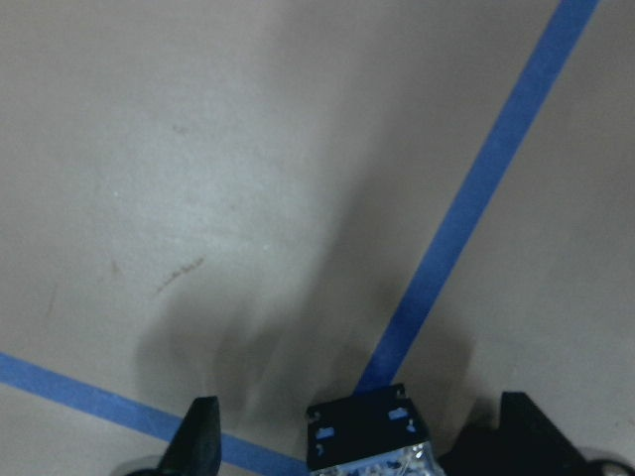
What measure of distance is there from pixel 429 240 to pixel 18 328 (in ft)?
0.414

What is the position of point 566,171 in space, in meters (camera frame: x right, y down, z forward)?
(0.072, -0.020, 0.135)

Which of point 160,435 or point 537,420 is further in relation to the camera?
point 160,435

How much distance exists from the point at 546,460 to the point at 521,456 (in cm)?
1.6

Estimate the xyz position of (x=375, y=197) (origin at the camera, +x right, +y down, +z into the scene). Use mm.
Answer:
(16, -12, 134)

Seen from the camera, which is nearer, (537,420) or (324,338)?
(537,420)

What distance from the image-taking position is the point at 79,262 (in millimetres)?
134

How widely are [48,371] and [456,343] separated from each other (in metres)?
0.128

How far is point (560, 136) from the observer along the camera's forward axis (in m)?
0.133

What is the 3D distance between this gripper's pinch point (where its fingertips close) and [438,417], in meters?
0.028

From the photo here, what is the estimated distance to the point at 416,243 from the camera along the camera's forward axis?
13.8cm

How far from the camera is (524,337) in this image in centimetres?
14.8

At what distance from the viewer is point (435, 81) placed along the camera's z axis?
127 millimetres

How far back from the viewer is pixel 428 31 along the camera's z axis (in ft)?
0.406

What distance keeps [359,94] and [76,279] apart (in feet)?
0.320

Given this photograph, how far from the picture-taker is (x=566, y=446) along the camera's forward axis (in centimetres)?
11.1

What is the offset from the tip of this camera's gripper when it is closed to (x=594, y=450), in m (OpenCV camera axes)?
(0.084, 0.017, 0.001)

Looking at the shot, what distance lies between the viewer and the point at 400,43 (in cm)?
12.4

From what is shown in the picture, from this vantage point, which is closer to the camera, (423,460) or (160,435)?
(423,460)

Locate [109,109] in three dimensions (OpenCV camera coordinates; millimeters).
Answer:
(-57, -35, 124)

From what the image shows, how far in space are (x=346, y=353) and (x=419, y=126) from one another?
7.3cm

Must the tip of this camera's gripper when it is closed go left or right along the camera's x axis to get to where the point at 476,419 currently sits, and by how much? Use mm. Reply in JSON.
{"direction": "right", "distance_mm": 40}

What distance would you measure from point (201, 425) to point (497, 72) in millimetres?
127

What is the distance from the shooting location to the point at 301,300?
0.141m
